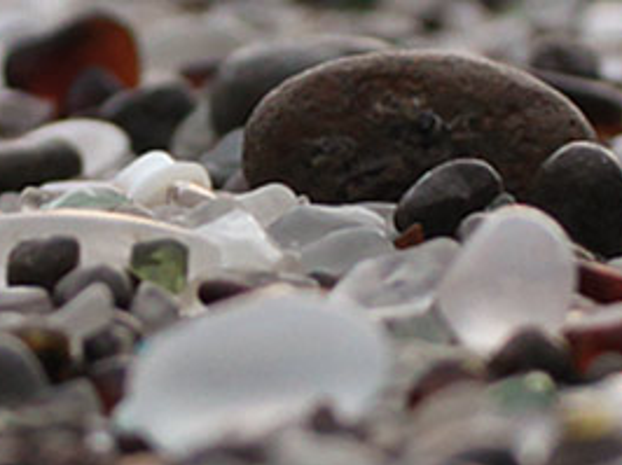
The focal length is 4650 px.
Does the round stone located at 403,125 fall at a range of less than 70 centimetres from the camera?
Yes
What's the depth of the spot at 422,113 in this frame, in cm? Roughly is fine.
50
